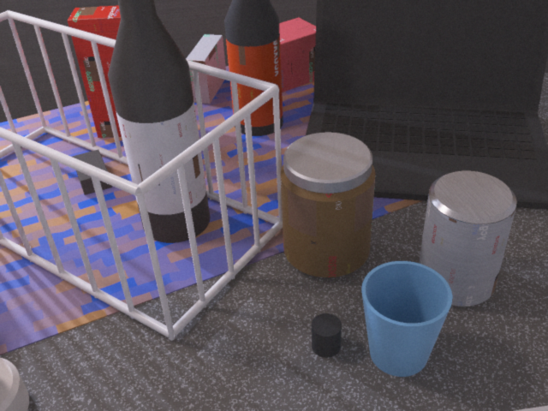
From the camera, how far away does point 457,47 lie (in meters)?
0.81

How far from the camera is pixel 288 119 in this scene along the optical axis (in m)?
0.86

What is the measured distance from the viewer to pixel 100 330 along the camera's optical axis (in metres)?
0.58

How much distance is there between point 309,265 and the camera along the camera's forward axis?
1.989ft

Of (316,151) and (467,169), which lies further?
(467,169)

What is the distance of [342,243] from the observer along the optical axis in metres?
0.58

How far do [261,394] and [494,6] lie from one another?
0.57m

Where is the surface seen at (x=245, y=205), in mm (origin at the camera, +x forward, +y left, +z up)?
(695, 32, 0)

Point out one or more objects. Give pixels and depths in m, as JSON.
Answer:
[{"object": "cap", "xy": [326, 335], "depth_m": 0.527}, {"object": "laptop", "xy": [436, 90], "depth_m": 0.839}]

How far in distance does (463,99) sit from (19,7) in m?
0.80

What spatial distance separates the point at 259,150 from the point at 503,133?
312mm

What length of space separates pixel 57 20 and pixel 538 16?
823 millimetres

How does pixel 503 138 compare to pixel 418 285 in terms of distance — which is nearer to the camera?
pixel 418 285

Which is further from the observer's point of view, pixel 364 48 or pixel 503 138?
pixel 364 48

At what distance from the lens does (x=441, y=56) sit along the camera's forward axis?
0.82 m

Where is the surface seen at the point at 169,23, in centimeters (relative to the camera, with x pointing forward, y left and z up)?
(117.3, 19.9, 34.5)

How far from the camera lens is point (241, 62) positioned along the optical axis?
0.77 m

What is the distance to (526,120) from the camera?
0.81 meters
